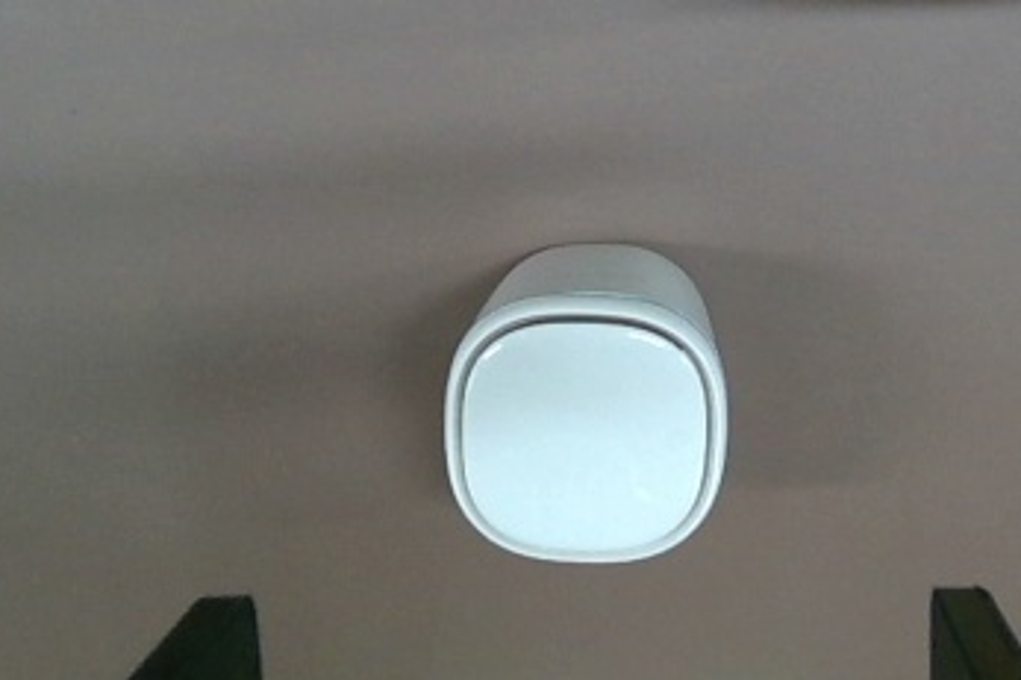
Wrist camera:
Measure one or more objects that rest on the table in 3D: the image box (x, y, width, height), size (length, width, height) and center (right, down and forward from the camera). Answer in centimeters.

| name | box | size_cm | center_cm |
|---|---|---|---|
| white plastic container | [444, 244, 283, 318] | [13.1, 12.8, 13.9] | [4.4, 2.0, 60.8] |

